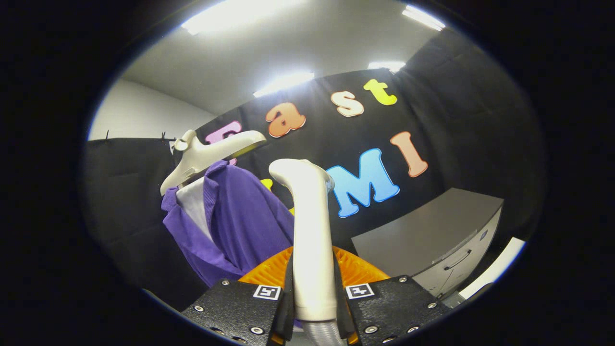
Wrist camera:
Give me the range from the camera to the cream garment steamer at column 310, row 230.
11.6 centimeters
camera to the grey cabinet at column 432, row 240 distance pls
31.1 centimeters
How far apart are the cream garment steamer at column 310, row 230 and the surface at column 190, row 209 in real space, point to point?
35.0 centimeters
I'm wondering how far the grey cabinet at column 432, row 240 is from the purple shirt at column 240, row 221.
48.5 centimeters
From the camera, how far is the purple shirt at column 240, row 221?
26.8 centimeters
